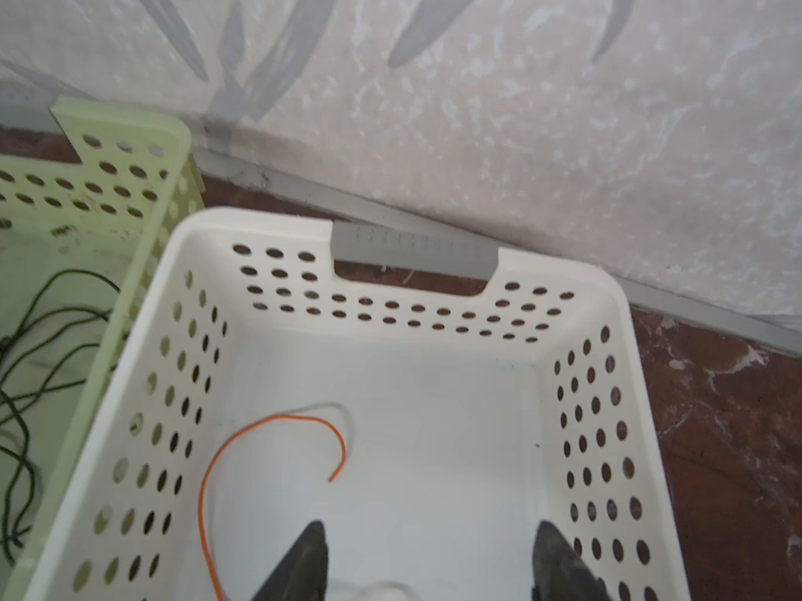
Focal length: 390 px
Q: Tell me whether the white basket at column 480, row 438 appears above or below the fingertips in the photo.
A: above
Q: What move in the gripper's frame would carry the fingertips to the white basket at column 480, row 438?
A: 30 mm to the right, 77 mm down, 114 mm forward
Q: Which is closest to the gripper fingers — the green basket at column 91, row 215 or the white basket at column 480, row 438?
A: the white basket
